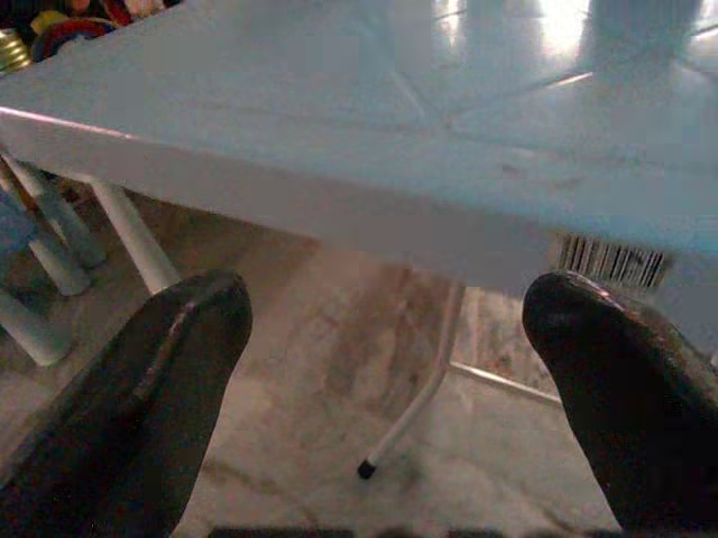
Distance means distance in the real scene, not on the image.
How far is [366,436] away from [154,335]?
85.0 centimetres

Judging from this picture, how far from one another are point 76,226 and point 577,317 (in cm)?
141.6

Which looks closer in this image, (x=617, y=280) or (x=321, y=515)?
(x=617, y=280)

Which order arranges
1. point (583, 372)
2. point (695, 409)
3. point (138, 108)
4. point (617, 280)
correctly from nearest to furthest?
point (695, 409) < point (583, 372) < point (617, 280) < point (138, 108)

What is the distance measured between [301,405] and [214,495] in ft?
0.738

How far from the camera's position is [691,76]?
180mm

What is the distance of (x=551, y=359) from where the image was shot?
9.3 cm

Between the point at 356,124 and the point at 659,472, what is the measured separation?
0.156 metres

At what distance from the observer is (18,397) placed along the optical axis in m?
1.051

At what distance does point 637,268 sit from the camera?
12.4 cm

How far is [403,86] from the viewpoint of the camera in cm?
20.6

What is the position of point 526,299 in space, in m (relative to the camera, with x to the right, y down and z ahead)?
(0.042, 0.007, 0.113)

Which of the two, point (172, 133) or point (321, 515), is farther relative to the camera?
point (321, 515)

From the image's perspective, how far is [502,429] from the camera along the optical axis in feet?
2.710

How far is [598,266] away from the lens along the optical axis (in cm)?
13.0

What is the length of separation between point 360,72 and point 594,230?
0.149 m

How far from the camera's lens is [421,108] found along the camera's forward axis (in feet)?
0.620

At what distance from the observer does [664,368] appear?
0.064 meters

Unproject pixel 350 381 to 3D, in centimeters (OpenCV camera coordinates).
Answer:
(-2.0, 23.2, 94.5)

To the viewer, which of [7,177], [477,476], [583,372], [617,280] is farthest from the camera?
[7,177]

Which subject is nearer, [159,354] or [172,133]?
[159,354]

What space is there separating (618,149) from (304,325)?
96.0 centimetres

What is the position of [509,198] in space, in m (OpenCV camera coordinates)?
(0.047, -0.022, 0.140)
